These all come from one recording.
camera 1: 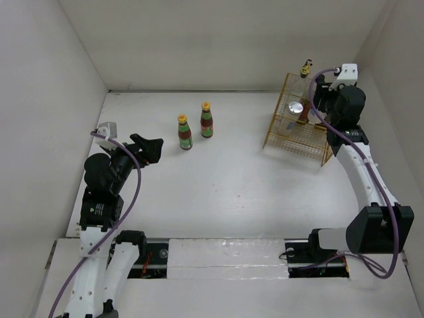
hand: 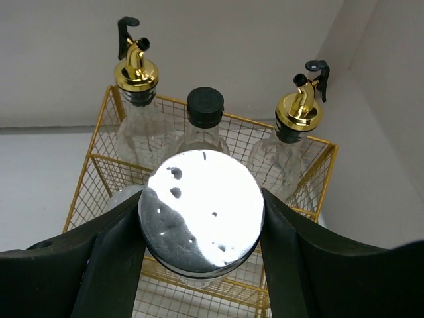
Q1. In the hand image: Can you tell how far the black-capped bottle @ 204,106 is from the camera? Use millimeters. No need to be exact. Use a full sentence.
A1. Along the camera's viewing axis, the black-capped bottle @ 204,106 is 215 mm out.

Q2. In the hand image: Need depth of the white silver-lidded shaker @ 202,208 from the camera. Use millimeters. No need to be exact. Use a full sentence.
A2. The camera is separated from the white silver-lidded shaker @ 202,208 by 114 mm.

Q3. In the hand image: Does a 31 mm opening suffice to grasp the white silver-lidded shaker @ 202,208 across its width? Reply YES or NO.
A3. NO

